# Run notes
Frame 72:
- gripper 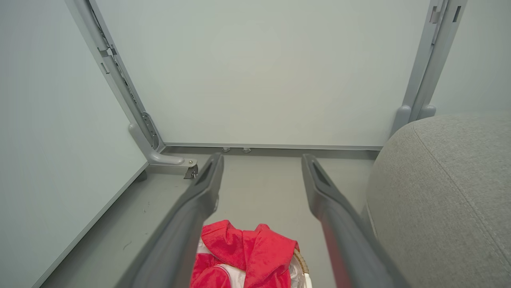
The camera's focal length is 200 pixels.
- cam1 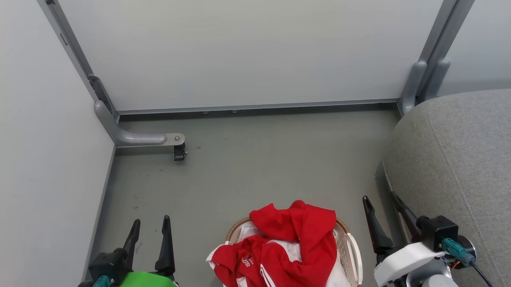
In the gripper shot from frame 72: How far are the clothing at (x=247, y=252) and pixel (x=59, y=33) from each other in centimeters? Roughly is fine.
approx 68 cm
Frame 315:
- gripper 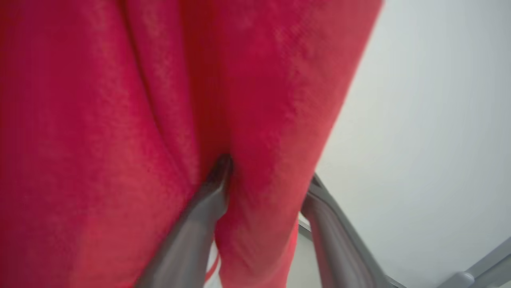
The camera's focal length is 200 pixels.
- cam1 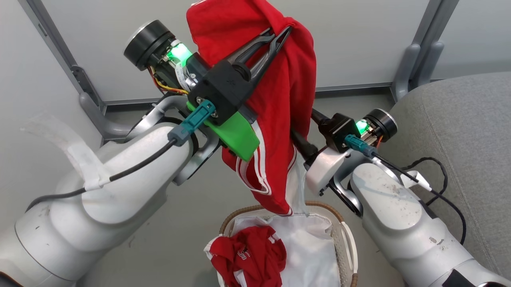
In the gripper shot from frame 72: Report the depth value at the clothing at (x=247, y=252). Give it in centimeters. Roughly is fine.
Approximately 38 cm.
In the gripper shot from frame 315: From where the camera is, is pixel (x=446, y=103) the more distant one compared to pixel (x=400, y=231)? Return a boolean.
False
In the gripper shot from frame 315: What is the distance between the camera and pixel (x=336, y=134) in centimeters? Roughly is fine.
Roughly 51 cm from the viewpoint.
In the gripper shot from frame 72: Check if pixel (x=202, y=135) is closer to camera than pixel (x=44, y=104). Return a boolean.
False
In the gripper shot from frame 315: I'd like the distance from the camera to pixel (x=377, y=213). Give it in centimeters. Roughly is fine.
50 cm, roughly.
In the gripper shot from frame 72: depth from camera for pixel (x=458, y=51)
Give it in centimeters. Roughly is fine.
It's 46 cm away.
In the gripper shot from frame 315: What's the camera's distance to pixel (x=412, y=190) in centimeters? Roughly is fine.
44 cm from the camera.
